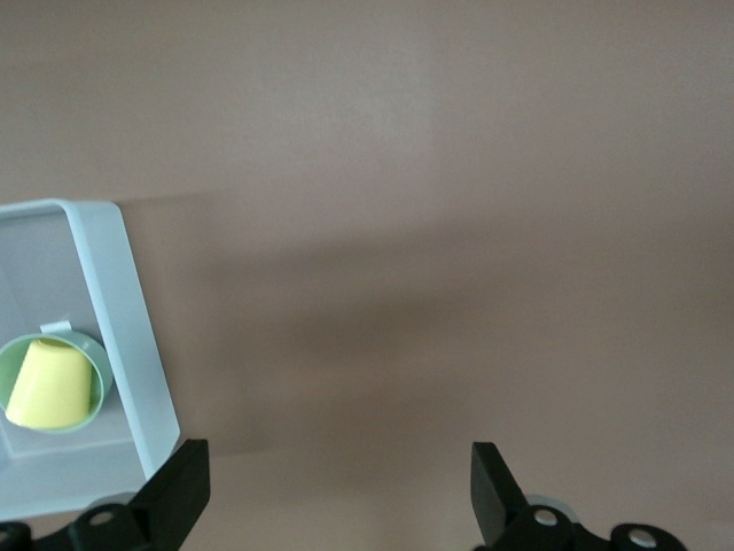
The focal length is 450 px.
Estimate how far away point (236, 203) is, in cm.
50.0
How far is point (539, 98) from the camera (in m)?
0.48
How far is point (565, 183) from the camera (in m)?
0.50
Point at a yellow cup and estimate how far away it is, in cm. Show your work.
Pixel: (52, 390)
Opposite edges: (43, 428), (67, 344)
Size in pixels = sqrt((67 - 43)^2 + (428 - 344)^2) = 87 px
True size ≈ 9.4 cm
Distance = focal length * true size / size in pixels = 450 * 9.4 / 87 = 48.6 cm
